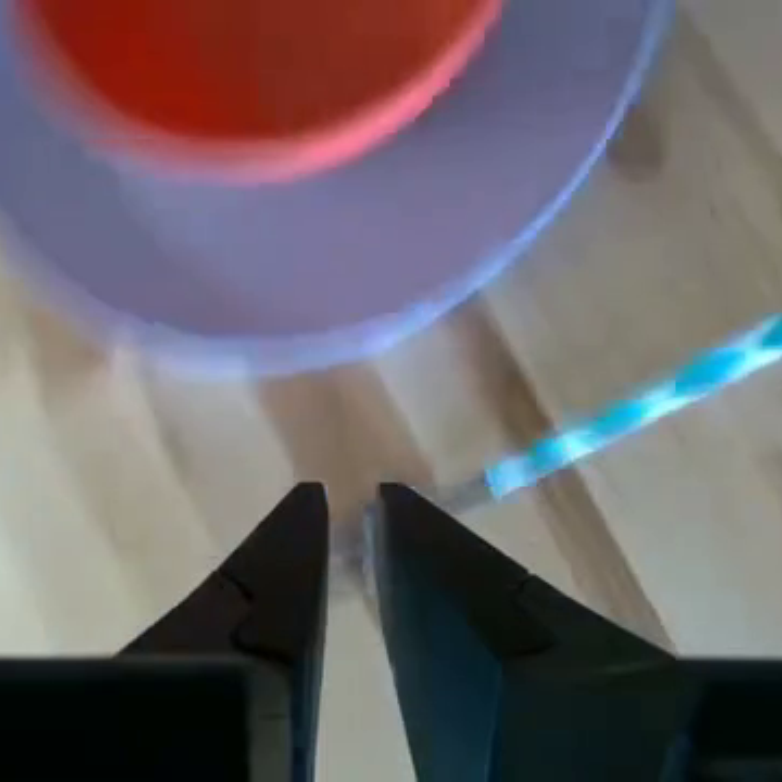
the fork at (x=641, y=409) from gripper fingertips: 15.3cm
